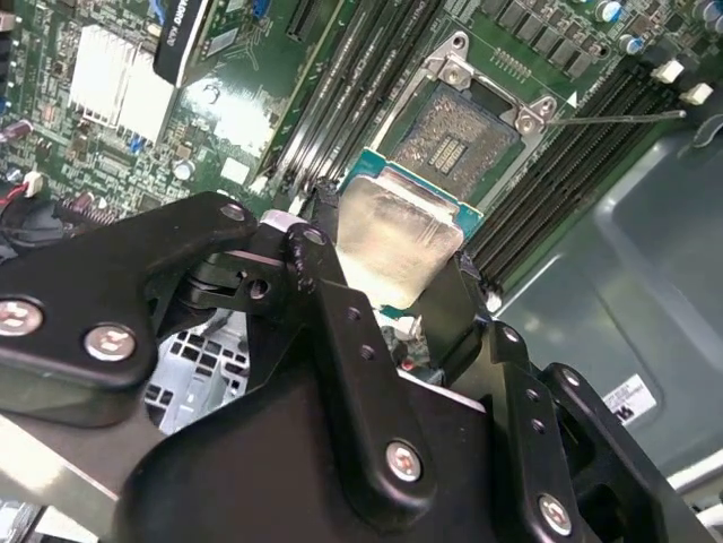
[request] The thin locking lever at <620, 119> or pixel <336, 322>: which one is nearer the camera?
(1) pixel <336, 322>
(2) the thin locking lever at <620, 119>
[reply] 1
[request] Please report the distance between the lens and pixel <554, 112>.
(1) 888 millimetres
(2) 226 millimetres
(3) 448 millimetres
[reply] 2
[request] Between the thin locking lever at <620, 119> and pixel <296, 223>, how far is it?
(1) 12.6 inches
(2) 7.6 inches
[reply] 2
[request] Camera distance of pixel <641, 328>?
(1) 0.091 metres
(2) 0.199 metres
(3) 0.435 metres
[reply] 2
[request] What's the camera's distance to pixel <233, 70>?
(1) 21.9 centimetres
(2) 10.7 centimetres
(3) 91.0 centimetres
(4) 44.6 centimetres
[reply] 1
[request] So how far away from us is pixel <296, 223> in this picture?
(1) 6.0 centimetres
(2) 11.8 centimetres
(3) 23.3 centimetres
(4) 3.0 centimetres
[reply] 2
